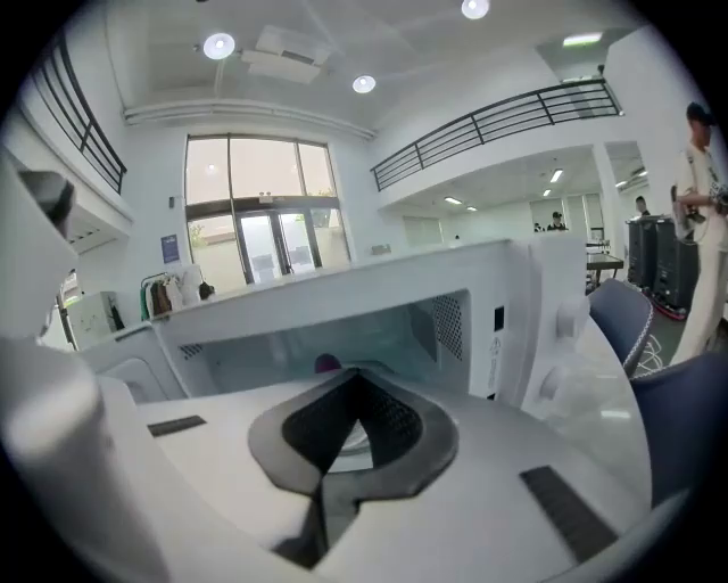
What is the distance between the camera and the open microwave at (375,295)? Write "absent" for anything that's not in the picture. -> Approx. 0.12 meters
